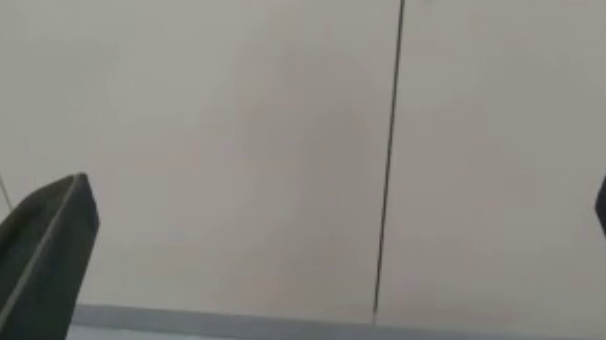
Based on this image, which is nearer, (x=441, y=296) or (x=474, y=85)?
(x=474, y=85)

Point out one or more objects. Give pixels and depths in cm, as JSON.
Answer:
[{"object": "cabinet doors", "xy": [397, 49], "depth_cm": 56.7}]

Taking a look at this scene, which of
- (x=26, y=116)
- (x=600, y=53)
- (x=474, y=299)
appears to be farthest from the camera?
(x=474, y=299)

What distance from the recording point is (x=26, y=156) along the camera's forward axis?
668 mm

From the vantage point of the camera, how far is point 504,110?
23.30 inches

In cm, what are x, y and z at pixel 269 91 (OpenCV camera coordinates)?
(-3.0, -6.8, 60.1)

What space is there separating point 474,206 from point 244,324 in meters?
0.36

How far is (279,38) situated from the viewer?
570 mm

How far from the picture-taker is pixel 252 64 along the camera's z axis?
1.926 ft

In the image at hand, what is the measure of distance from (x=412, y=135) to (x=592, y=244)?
22.7 centimetres

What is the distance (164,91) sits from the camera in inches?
24.04

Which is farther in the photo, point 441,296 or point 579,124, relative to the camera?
point 441,296

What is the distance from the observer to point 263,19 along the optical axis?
561 mm

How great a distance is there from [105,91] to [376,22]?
0.813ft

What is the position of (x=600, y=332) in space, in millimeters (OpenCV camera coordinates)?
(333, 182, 749)

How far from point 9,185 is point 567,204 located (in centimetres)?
55.5

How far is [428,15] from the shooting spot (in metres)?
0.55

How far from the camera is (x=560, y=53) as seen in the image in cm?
55.5
